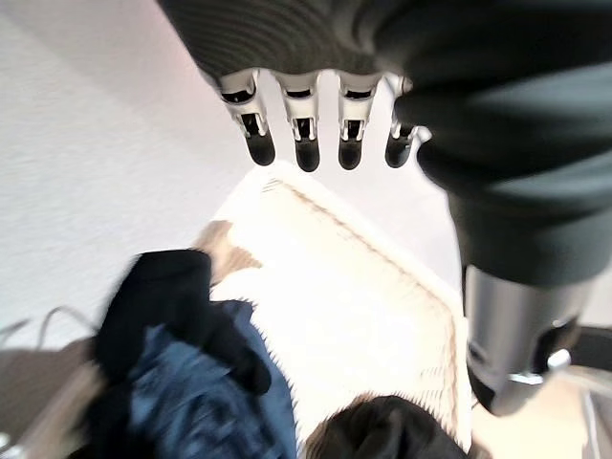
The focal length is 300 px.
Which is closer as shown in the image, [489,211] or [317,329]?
[489,211]

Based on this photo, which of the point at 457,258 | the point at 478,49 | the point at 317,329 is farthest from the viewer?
the point at 457,258

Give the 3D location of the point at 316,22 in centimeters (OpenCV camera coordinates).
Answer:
(0.1, -4.7, 6.3)

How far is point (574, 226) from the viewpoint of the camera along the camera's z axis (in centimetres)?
6.0

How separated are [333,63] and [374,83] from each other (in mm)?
27

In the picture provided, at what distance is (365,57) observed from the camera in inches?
2.81

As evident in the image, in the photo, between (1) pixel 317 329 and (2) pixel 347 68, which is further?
(1) pixel 317 329

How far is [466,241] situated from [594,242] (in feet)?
0.080

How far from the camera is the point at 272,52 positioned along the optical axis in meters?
0.074

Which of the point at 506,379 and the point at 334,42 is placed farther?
the point at 506,379

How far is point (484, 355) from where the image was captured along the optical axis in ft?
0.361

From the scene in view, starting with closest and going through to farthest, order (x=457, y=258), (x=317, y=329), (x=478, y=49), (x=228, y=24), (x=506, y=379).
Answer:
(x=478, y=49), (x=228, y=24), (x=506, y=379), (x=317, y=329), (x=457, y=258)

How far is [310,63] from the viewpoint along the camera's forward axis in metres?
0.076

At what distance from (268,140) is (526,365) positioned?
0.145 meters

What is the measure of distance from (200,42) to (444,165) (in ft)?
0.219

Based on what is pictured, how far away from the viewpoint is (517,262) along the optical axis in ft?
0.238

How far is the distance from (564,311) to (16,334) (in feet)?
1.110

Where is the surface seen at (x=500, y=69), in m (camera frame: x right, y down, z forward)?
(0.029, -0.027, 0.046)

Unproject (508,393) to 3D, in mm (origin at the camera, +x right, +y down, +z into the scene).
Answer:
(76, 57, 117)

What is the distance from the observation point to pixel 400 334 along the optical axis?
0.394 m

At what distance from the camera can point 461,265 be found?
89 mm

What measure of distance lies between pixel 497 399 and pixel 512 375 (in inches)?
0.79

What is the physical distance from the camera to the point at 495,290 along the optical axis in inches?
3.31
